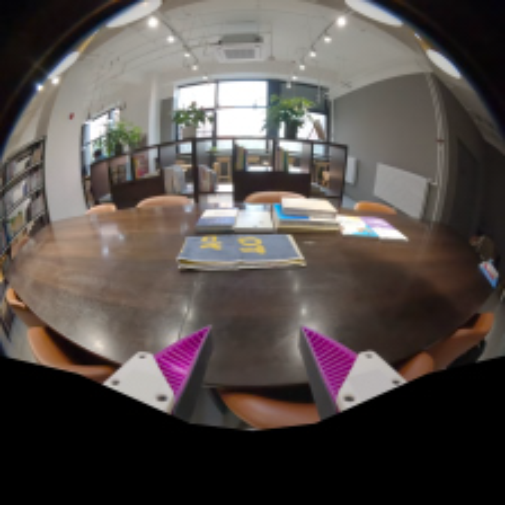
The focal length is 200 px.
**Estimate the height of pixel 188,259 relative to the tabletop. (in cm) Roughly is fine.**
2

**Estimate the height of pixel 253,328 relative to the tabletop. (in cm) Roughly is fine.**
0

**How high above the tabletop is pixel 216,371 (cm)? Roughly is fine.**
0

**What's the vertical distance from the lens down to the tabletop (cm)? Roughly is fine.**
31

